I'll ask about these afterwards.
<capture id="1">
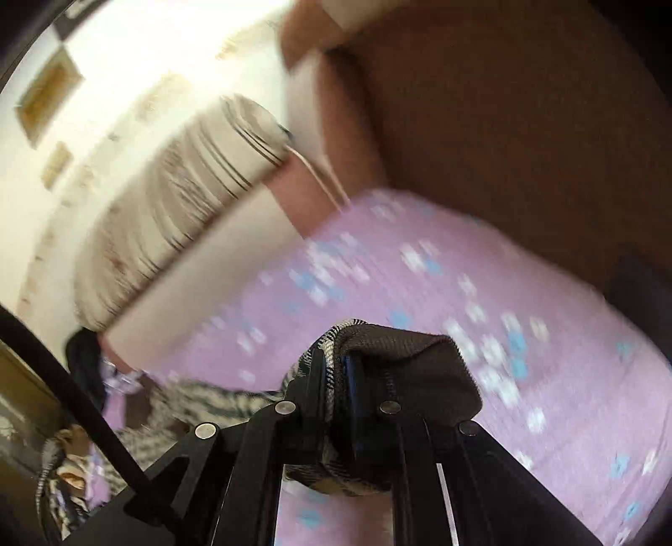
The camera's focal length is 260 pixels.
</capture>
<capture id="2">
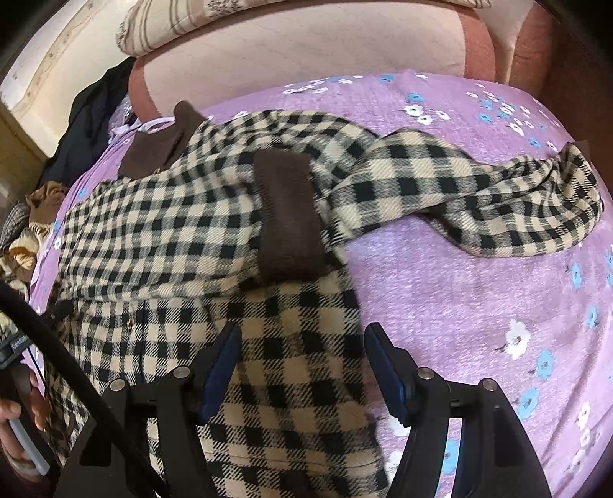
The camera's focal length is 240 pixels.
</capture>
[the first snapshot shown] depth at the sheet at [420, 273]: 36.1 cm.
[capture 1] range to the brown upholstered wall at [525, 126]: 20.1 cm.
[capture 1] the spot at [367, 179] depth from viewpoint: 55.8 cm.
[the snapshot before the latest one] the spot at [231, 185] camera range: 49.8 cm.
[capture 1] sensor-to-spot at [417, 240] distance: 41.1 cm.
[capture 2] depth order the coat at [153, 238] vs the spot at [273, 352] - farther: The coat at [153, 238].
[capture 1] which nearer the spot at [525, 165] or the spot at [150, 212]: The spot at [525, 165].
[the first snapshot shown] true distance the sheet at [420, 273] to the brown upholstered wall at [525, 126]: 26.2 cm.
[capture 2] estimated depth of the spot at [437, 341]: 12.3 cm.
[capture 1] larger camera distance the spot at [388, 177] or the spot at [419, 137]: The spot at [388, 177].
